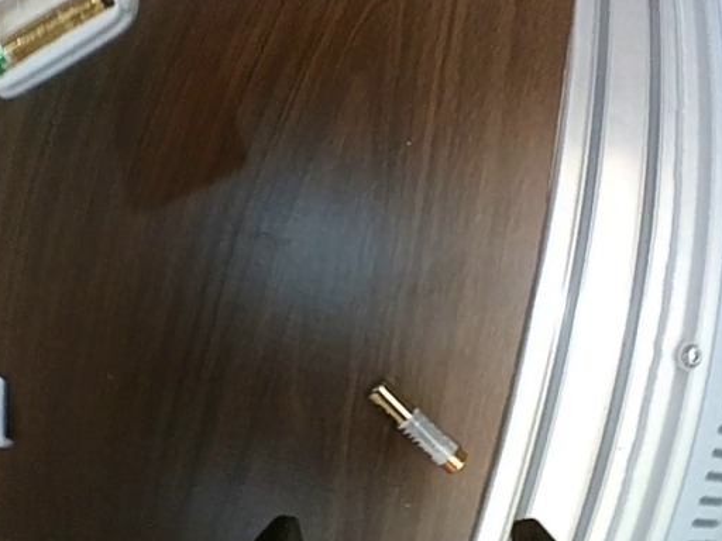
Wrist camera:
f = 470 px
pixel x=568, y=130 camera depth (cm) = 18.5
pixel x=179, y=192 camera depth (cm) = 19.0
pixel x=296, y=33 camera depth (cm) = 19.8
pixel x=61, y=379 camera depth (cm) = 18.2
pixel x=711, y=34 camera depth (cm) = 18.9
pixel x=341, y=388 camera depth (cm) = 17.6
